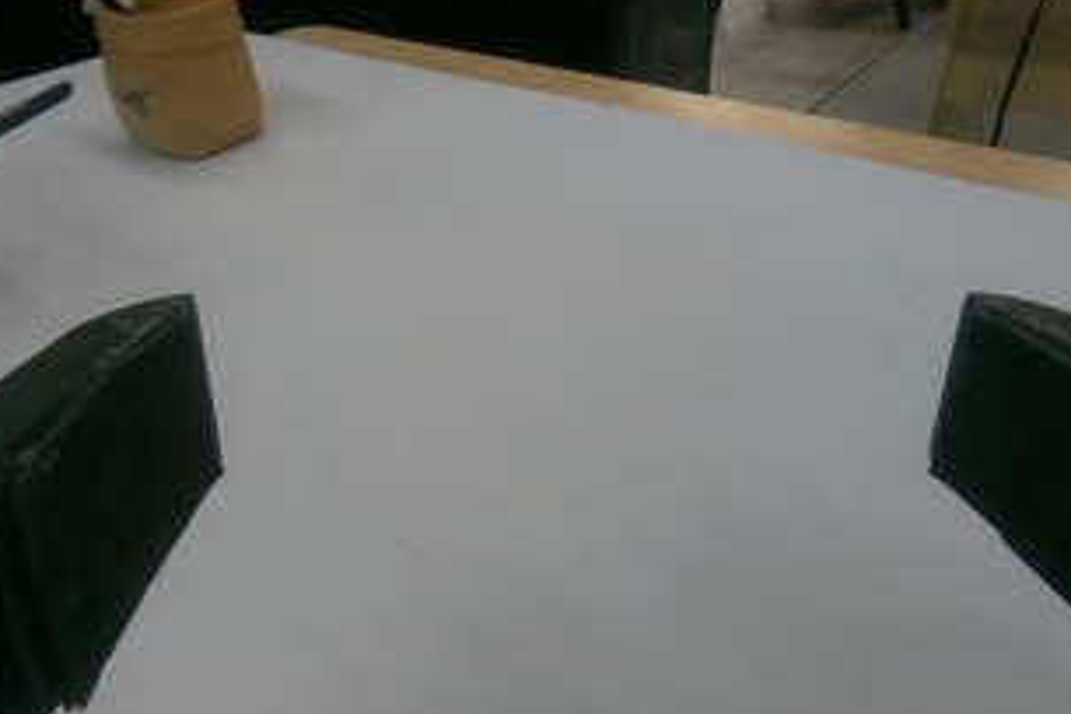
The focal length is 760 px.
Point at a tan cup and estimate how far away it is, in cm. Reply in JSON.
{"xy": [180, 68], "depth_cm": 39.0}
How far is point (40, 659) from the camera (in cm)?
6.4
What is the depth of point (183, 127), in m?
0.406
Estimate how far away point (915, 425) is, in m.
0.229
